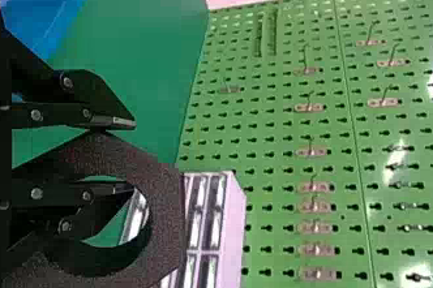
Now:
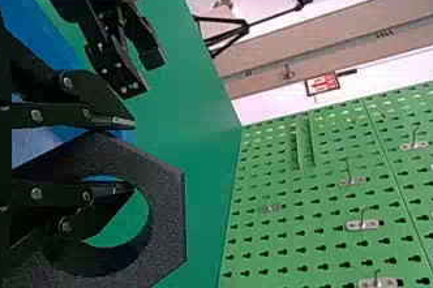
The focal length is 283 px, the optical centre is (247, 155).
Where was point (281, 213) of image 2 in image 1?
[238, 94]
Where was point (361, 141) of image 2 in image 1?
[322, 34]
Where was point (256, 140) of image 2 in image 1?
[223, 25]
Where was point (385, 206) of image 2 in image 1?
[330, 93]
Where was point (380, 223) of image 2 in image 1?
[323, 107]
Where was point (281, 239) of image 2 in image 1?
[236, 116]
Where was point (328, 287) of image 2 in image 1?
[271, 154]
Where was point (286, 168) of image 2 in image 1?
[248, 55]
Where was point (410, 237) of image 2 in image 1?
[345, 119]
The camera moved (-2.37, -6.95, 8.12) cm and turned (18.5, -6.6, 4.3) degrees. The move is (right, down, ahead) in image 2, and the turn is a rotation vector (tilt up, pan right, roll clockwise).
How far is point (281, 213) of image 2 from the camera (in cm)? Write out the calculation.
Same point in image 1: (238, 94)
Lens distortion: small
Without the rotation = (238, 94) rotated by (-18.5, 6.6, -4.3) degrees = (270, 186)
Parallax in y = 186 - 213 = -27 px
Pixels from centre = 186 - 155 = 31 px
Depth = (focal length * move down - pixels from centre * move ahead) / parallax = (283 * (-6.95) - 31 * 8.12) / (-27) = (-1966.85 - 251.72) / (-27) = -2218.57 / (-27) = 82.2 cm
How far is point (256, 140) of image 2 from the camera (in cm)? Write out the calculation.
Same point in image 1: (223, 25)
Lens distortion: small
Without the rotation = (223, 25) rotated by (-18.5, 6.6, -4.3) degrees = (251, 125)
Parallax in y = 125 - 140 = -15 px
Pixels from centre = 125 - 155 = -30 px
Depth = (focal length * move down - pixels from centre * move ahead) / parallax = (283 * (-6.95) - (-30) * 8.12) / (-15) = (-1966.85 - (-243.6)) / (-15) = -1723.25 / (-15) = 114.9 cm
